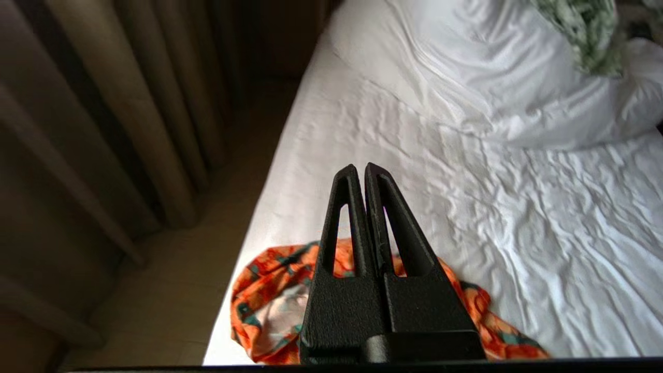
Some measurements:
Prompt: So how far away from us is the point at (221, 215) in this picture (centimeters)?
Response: That's 154.4 centimeters.

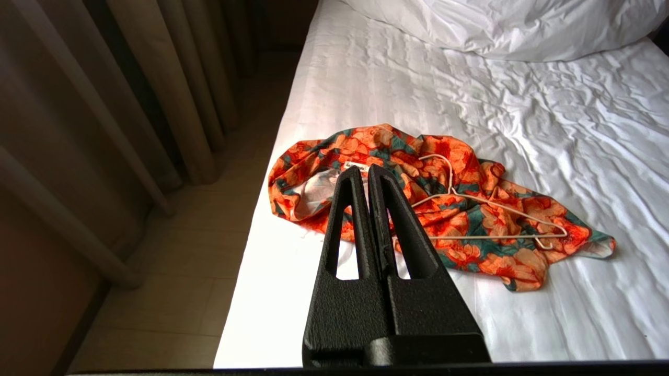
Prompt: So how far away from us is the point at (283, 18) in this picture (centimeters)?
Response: That's 204.1 centimeters.

